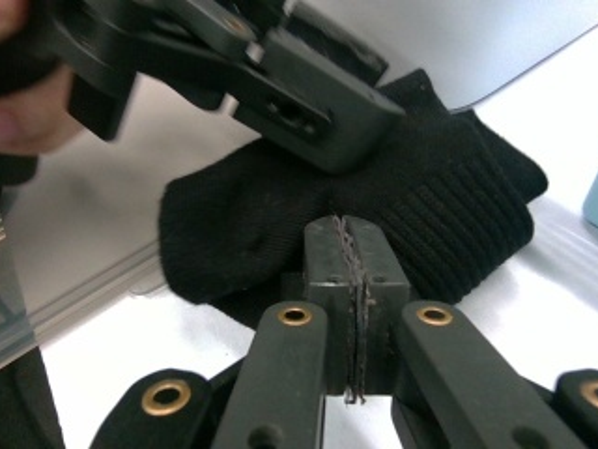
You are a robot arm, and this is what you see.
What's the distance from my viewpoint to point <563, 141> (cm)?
about 16.5 centimetres
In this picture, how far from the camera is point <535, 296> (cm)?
about 12.5 centimetres
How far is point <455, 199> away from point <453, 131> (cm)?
about 2.1 centimetres
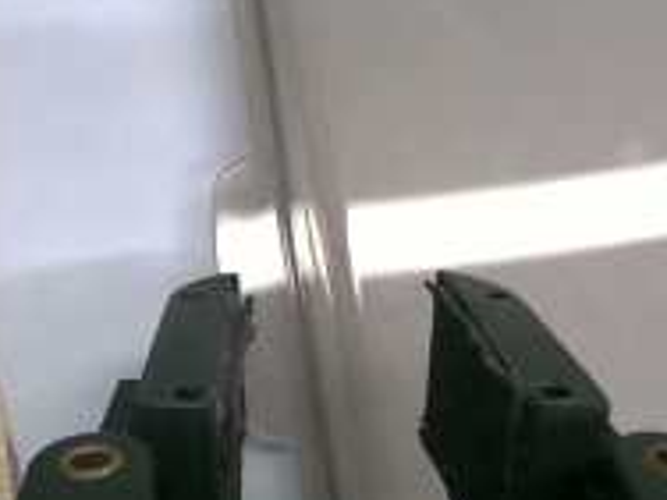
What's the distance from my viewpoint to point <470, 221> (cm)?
about 13.3 centimetres
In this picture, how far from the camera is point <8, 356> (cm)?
about 11.2 centimetres
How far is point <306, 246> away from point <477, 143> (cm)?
about 4.2 centimetres
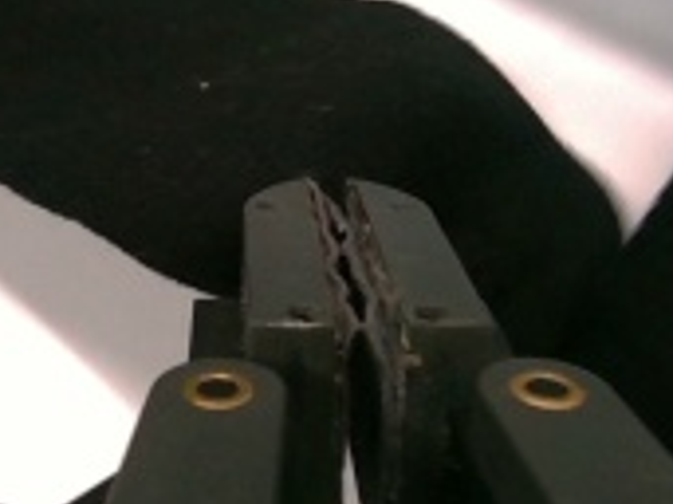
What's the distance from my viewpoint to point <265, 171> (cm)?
about 13.3 centimetres
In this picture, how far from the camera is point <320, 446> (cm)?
about 7.7 centimetres
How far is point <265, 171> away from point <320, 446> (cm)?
about 6.5 centimetres
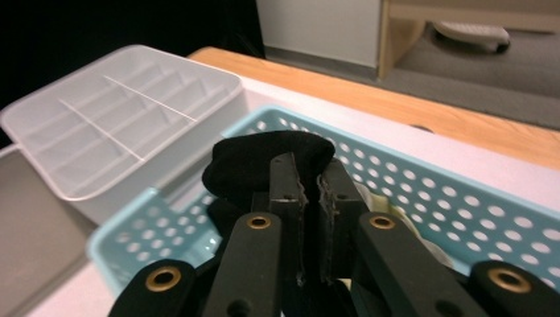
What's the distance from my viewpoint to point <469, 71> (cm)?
about 143.3 centimetres
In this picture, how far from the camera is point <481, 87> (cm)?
about 133.2 centimetres
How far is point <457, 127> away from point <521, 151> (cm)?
about 7.2 centimetres
